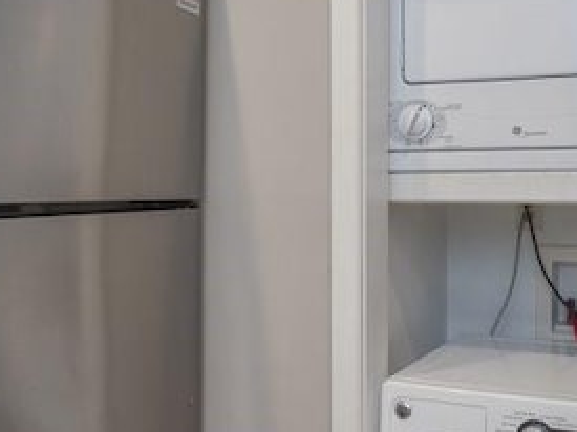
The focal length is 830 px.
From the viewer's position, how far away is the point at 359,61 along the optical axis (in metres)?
1.59

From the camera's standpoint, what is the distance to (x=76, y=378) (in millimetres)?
1382

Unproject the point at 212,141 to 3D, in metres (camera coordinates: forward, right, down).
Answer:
(1.75, -0.16, -0.16)

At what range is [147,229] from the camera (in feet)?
5.09

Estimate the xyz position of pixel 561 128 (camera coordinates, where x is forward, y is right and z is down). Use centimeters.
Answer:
(155, 51, -16)

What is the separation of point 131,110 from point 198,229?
1.08ft

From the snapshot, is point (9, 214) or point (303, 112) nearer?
point (9, 214)

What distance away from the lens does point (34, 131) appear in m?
1.27

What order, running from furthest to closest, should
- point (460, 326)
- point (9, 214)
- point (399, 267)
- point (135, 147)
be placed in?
point (460, 326) > point (399, 267) > point (135, 147) > point (9, 214)

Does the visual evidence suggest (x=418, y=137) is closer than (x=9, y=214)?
No

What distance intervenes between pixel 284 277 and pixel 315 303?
85 mm

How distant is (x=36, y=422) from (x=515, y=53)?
1.07m

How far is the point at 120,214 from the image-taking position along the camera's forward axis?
148cm

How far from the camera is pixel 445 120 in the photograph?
165cm

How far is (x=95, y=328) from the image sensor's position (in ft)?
4.68

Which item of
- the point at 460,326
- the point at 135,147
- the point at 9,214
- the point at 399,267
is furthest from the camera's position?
the point at 460,326

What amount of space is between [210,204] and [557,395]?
2.52 feet

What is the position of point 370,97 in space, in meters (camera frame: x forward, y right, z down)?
(1.62, 0.16, -0.23)

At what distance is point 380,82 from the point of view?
5.46 feet

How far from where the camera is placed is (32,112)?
1.27 metres

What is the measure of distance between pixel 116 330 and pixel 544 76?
0.91 meters

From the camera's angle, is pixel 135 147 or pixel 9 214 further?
pixel 135 147

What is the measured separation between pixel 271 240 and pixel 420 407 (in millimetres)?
436
